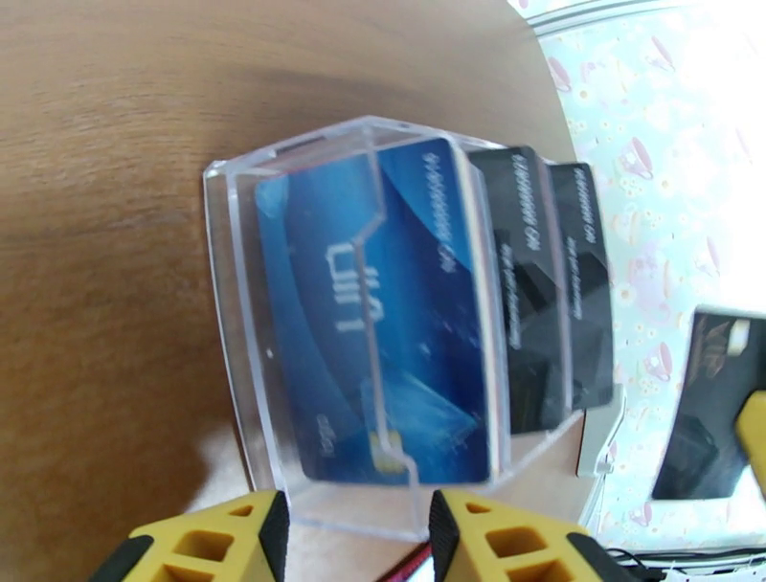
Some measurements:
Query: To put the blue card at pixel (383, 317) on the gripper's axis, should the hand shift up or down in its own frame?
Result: up
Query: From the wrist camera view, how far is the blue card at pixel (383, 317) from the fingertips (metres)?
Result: 0.045 m
